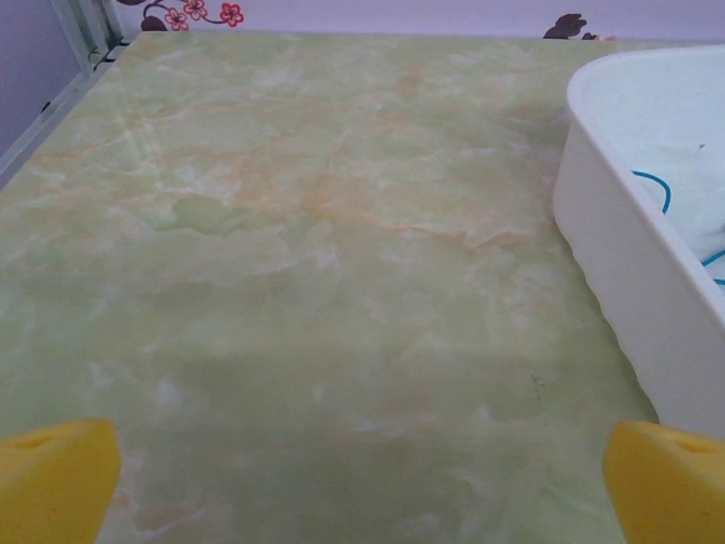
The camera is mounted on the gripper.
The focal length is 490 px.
(1) Does point x=14, y=144 sit beyond the 0.8 m mark from the camera? Reply YES or NO.
Solution: NO.
(2) distance from point x=252, y=194 to point x=170, y=97?
Solution: 0.122 m.
(3) please estimate depth for point x=228, y=265
Solution: 0.222 m.
(4) How big is the depth gap between point x=252, y=194 and point x=6, y=342?
Solution: 0.059 m.
(5) In the actual world, point x=336, y=308 is how far from point x=228, y=265?
Solution: 0.055 m.
